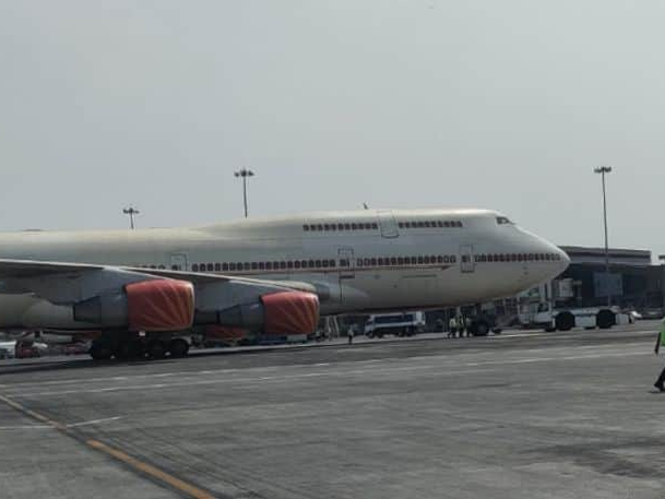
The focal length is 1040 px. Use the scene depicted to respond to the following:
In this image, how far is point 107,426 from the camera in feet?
56.6

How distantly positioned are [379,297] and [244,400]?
22.7 meters

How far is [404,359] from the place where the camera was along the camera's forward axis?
32.5 meters

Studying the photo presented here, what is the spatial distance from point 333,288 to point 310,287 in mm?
1009

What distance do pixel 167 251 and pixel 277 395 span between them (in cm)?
2142

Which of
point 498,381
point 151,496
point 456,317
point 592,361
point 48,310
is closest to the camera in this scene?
point 151,496

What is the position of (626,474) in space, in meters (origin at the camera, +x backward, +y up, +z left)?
(-10.66, -2.29, -2.99)

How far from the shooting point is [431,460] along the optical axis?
12.2 m

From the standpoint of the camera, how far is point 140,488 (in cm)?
1091

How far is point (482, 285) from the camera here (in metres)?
44.9

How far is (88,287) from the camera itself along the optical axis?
38.0 meters

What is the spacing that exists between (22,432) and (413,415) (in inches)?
253

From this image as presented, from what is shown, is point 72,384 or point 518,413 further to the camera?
point 72,384

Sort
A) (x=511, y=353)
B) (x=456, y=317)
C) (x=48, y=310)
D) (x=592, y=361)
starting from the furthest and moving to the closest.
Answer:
1. (x=456, y=317)
2. (x=48, y=310)
3. (x=511, y=353)
4. (x=592, y=361)

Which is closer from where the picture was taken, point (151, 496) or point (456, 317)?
point (151, 496)

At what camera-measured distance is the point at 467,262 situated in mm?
44467

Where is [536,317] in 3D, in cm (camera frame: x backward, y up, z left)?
(-6980, -452, -1363)

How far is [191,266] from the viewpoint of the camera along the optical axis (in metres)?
42.2

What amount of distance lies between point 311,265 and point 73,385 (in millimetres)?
16730

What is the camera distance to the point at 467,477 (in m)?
10.9

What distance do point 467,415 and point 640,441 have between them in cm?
416

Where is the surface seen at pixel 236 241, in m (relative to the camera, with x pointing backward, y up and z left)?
(-43.03, 0.32, 3.99)

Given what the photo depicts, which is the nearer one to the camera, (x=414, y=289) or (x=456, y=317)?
(x=414, y=289)
